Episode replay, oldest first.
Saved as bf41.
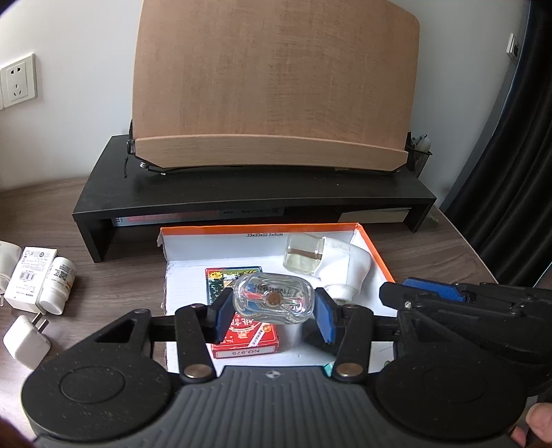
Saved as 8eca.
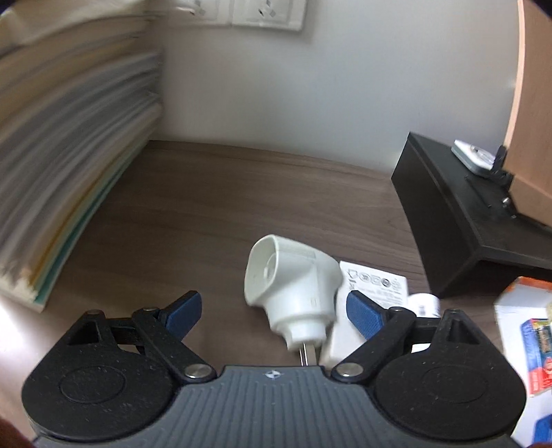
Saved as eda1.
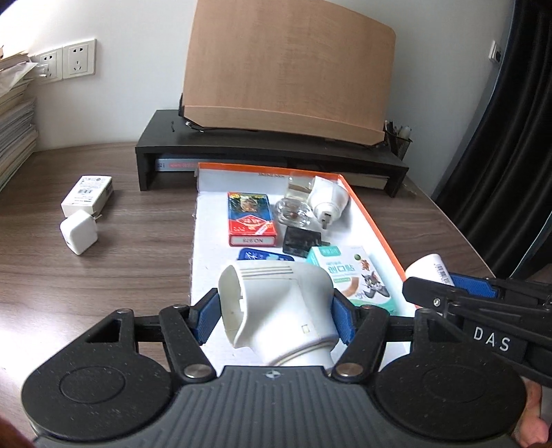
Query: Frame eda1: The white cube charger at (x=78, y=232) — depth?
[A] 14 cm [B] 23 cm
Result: B
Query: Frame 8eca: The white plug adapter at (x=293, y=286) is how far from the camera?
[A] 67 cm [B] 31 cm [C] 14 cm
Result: C
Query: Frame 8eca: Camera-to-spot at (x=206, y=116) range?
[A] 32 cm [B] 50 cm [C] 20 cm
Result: A
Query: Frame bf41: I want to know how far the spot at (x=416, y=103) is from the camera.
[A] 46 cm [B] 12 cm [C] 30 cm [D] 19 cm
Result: A
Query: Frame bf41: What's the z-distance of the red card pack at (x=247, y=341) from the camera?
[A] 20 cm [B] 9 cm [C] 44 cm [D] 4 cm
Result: A
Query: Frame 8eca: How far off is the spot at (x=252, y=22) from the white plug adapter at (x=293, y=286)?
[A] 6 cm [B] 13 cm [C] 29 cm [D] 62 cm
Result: C
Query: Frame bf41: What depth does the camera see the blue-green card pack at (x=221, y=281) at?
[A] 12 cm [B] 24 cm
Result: B
